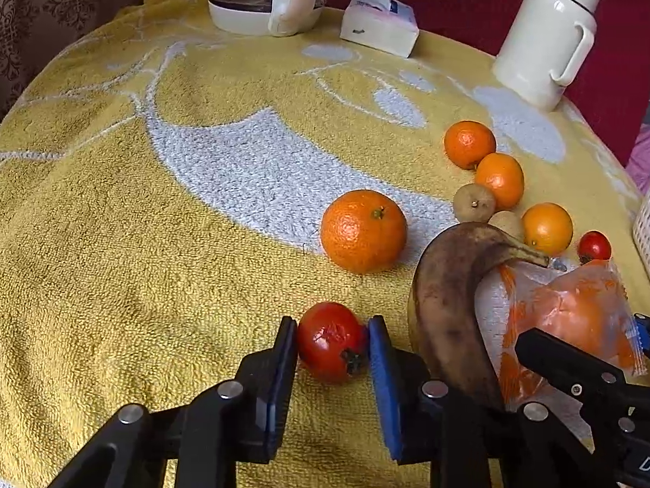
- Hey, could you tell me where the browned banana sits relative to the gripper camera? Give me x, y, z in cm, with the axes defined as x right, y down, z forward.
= (5.0, 2.3, 13.3)
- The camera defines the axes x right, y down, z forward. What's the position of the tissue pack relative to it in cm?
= (5.7, -26.3, 33.6)
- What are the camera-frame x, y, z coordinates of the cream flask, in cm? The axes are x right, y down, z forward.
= (30.2, -28.7, 32.7)
